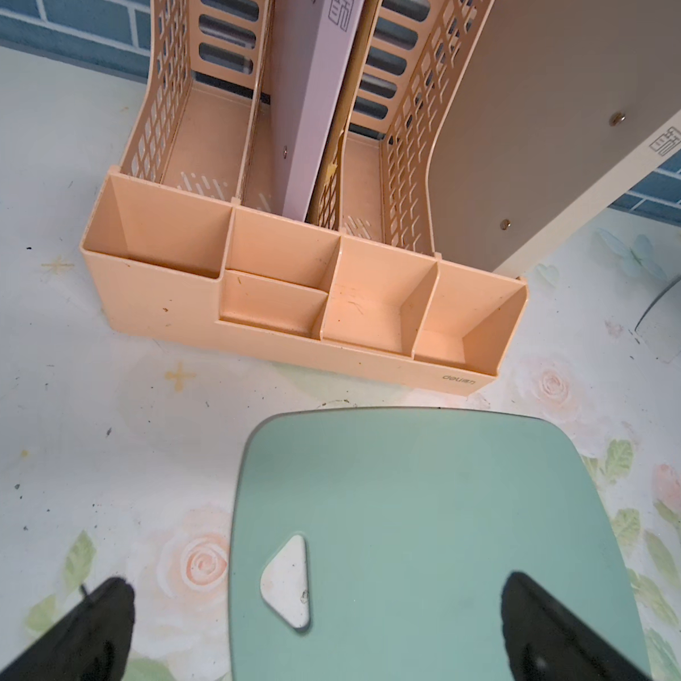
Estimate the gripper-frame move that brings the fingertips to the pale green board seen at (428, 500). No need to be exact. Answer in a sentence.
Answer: In the gripper's frame, the offset from the fingertips to the pale green board seen at (428, 500) is 0.09 m to the right, 0.15 m down and 0.17 m forward.
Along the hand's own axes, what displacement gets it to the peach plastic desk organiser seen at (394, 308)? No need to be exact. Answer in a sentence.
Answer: The hand-frame displacement from the fingertips to the peach plastic desk organiser seen at (394, 308) is 0.07 m to the right, 0.03 m down and 0.27 m forward.
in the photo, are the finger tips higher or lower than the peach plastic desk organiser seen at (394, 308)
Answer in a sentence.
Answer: In the photo, the finger tips appear lower than the peach plastic desk organiser seen at (394, 308).
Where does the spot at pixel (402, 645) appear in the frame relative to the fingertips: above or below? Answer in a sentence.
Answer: In the frame, the spot at pixel (402, 645) is below the fingertips.
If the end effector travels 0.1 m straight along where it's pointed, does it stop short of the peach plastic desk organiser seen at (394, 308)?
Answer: yes
